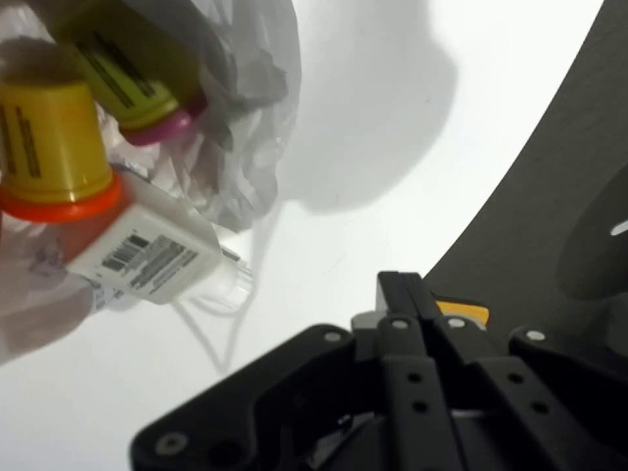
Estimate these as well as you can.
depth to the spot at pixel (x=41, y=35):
20.3 cm
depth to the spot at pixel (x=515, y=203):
152.2 cm
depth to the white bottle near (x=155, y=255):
26.7 cm
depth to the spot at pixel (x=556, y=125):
135.4 cm
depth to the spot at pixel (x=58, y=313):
24.2 cm
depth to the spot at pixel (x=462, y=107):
32.5 cm
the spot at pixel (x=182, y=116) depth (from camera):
19.7 cm
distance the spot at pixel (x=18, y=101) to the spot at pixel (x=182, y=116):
6.2 cm
